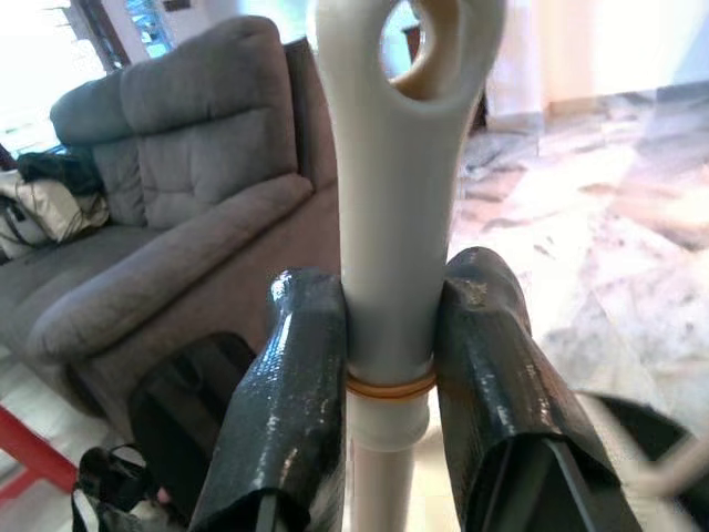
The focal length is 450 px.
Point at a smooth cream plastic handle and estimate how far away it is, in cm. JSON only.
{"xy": [402, 126], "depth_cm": 6.4}
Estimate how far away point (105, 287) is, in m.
0.868
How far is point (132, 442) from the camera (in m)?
0.964
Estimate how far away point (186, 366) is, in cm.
88.6
